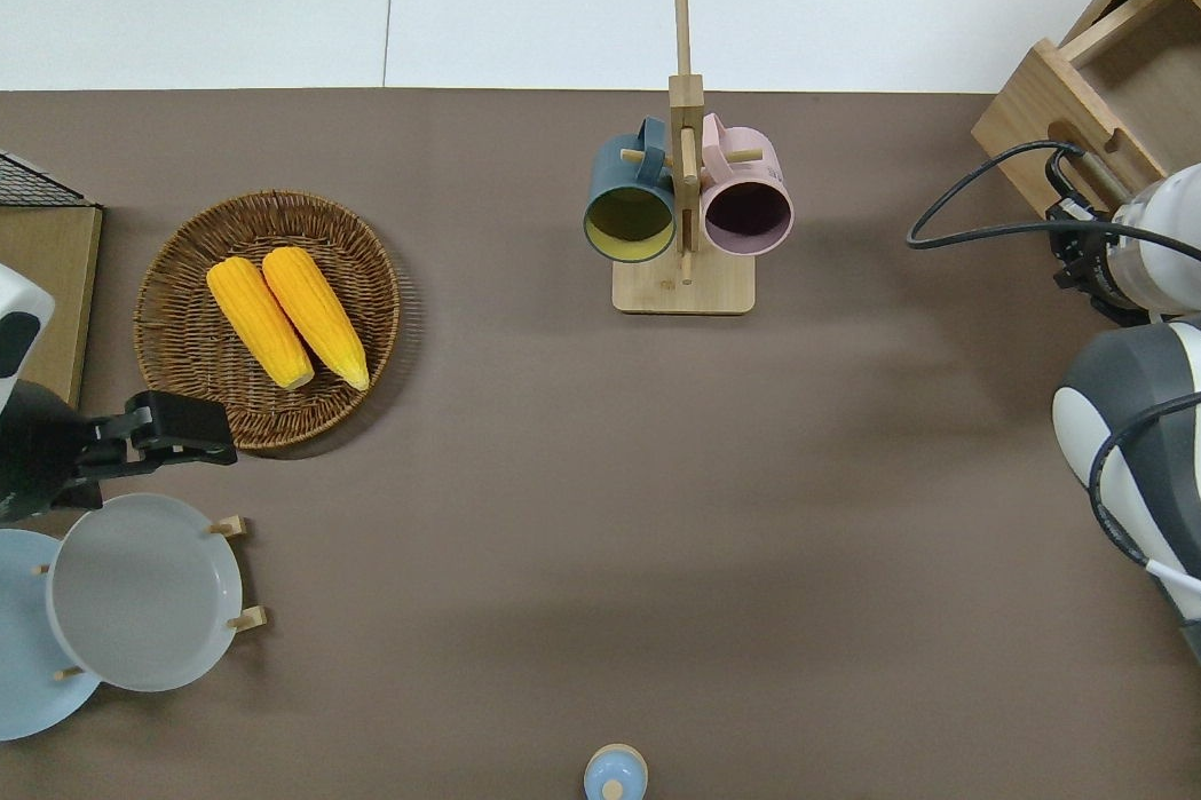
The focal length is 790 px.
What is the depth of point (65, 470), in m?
0.399
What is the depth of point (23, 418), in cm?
37.6
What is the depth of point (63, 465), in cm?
39.7
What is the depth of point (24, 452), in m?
0.376
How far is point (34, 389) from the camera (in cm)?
39.7
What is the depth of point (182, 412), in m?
0.447
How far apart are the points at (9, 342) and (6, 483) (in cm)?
7.3
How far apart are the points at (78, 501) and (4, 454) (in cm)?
15.9
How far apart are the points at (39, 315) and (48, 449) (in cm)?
7.5
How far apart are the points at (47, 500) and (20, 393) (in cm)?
5.6
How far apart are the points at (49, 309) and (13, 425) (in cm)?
6.0
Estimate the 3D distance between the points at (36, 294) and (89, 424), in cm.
9.4
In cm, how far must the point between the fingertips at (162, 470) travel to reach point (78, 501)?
4.6
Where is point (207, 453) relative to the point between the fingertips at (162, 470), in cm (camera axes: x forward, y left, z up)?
-2.8, -4.8, 1.4
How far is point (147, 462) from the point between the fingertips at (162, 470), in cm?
7.9
